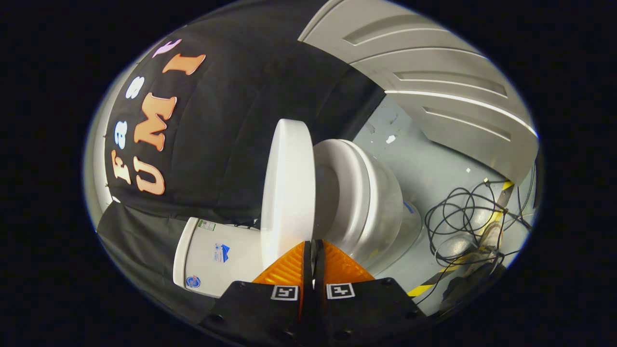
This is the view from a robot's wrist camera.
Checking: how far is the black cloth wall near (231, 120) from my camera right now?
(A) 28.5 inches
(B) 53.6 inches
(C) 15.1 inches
(A) 28.5 inches
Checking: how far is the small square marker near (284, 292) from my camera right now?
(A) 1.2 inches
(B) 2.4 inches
(B) 2.4 inches
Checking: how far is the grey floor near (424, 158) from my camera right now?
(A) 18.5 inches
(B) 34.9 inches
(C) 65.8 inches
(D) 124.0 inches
(A) 18.5 inches
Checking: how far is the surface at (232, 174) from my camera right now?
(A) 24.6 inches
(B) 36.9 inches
(B) 36.9 inches
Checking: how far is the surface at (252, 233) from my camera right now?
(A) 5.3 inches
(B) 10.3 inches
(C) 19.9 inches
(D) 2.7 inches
(C) 19.9 inches
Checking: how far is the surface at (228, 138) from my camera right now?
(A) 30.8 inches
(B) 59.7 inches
(A) 30.8 inches
